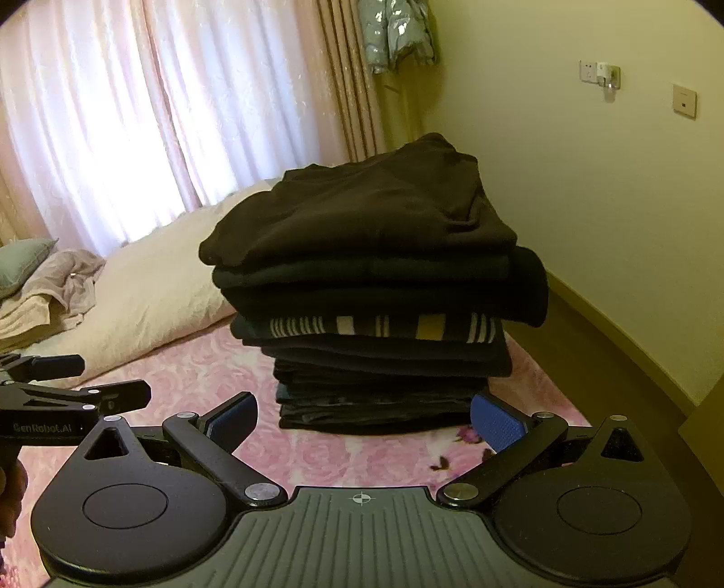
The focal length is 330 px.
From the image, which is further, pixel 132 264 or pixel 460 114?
pixel 460 114

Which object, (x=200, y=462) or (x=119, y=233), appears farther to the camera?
(x=119, y=233)

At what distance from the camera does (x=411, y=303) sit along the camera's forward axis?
0.386m

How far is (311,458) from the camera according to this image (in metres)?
0.558

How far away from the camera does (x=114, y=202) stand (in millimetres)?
1413

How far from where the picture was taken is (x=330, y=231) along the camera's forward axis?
13.80 inches

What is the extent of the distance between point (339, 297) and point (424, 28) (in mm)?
1829

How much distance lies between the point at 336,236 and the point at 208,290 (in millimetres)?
673

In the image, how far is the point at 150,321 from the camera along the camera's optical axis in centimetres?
86.8

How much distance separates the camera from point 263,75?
1418mm

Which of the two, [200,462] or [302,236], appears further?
[302,236]

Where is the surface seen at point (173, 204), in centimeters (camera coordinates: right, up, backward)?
(-99.3, 59.6, -158.6)

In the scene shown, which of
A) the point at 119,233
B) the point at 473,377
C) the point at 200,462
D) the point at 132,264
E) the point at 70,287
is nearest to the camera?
the point at 200,462

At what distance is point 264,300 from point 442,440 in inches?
15.39

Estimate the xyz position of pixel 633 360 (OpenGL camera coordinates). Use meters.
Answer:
(1.274, -0.217, -1.126)

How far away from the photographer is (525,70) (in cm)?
110.3

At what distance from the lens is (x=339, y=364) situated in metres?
0.493

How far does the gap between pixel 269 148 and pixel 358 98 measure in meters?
0.596

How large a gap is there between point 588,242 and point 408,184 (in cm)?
128.5

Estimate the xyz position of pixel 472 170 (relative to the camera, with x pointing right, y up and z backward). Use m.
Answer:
(0.180, 0.216, -0.454)

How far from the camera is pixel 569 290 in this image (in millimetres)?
1391

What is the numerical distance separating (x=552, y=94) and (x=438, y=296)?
1401 millimetres

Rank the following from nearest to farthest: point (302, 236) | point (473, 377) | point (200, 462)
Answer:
point (200, 462) → point (302, 236) → point (473, 377)
